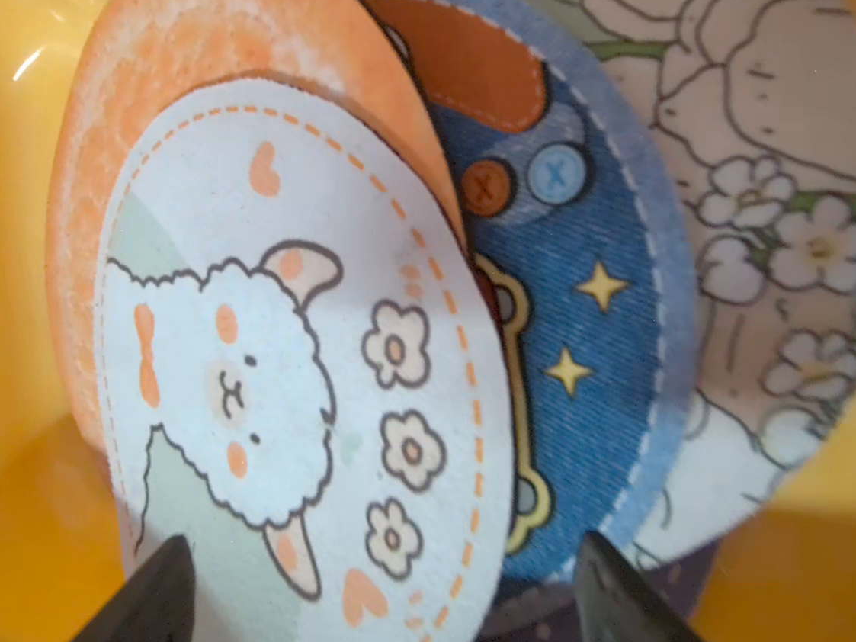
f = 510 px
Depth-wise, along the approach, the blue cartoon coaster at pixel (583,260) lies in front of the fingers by 1.7 inches.
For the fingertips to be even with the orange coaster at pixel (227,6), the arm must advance 4.2 inches.
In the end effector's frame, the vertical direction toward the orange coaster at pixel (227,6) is up.
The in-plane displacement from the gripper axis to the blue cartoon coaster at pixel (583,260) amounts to 1.6 inches to the right and 1.5 inches up.
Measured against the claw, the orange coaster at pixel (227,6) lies left.
